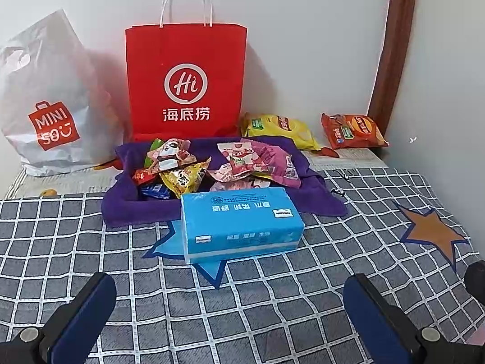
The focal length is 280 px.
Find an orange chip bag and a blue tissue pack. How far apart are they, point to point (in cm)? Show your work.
Orange chip bag: pixel (354, 131), depth ~ 68.7 cm
Blue tissue pack: pixel (241, 224), depth ~ 34.7 cm
Offset in the image plane ~ 38.5 cm
Depth offset = 68.7 - 34.7 = 34.0 cm
Straight-line distance = sqrt(offset in the image plane**2 + depth offset**2) = sqrt(38.5**2 + 34.0**2) = 51.4 cm
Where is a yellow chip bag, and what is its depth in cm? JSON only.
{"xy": [280, 129], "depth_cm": 63.6}
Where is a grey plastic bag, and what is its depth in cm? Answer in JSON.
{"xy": [50, 104], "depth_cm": 40.9}
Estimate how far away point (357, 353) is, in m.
0.264
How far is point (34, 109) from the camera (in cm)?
40.8
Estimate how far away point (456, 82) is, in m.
0.465
